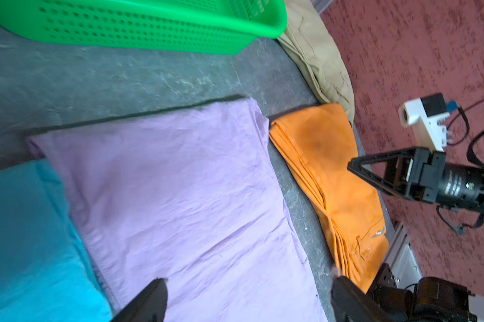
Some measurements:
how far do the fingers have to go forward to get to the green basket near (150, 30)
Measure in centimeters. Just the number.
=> 20.3
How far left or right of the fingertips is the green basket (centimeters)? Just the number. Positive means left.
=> +11.1
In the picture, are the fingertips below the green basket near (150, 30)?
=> yes
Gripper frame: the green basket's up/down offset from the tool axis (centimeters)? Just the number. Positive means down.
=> -12.4
